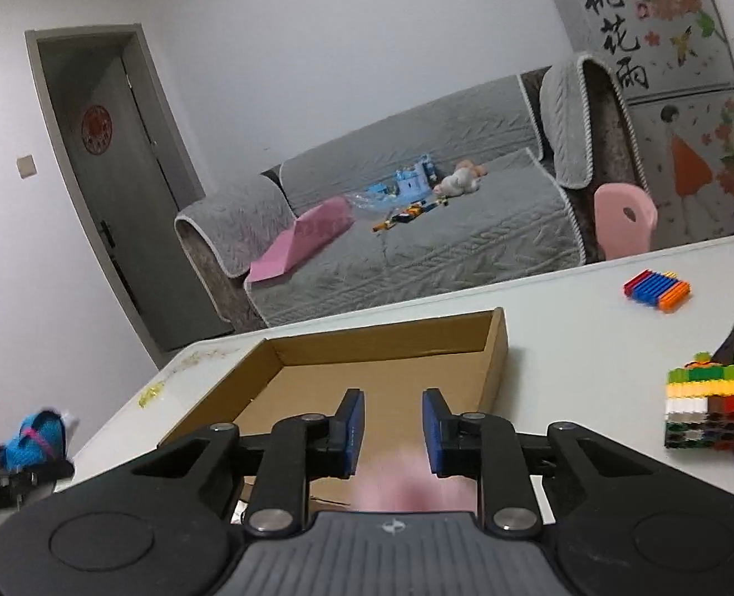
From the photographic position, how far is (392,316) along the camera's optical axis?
0.577 m

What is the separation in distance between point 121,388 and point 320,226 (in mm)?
1099

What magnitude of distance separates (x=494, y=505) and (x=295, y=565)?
0.109ft

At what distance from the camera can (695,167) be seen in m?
0.966

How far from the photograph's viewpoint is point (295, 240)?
4.508 feet

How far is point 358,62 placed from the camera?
5.401 ft

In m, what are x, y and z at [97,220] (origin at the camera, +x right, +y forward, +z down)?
(-1.806, 2.311, -0.516)

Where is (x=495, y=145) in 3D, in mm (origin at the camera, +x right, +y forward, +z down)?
(493, 1484, -597)

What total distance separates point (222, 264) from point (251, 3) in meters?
1.350

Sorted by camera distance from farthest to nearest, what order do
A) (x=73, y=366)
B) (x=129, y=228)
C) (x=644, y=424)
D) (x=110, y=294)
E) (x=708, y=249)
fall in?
(x=129, y=228) > (x=110, y=294) > (x=73, y=366) > (x=708, y=249) > (x=644, y=424)

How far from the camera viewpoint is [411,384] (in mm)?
406

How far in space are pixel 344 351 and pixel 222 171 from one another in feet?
6.437

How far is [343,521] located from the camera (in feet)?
0.188

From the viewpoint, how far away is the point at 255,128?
76.68 inches

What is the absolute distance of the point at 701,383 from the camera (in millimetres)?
183

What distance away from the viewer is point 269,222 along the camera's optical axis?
1737 mm

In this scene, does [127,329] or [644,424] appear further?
[127,329]

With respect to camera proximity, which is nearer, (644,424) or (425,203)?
(644,424)

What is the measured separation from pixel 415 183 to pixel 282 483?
5.146 feet

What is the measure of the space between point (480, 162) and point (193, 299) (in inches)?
72.38

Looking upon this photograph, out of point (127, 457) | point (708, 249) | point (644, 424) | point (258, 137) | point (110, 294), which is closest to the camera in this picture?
point (644, 424)

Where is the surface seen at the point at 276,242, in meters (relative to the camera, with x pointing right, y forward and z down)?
(-0.368, 1.656, -0.226)

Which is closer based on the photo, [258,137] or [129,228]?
[258,137]
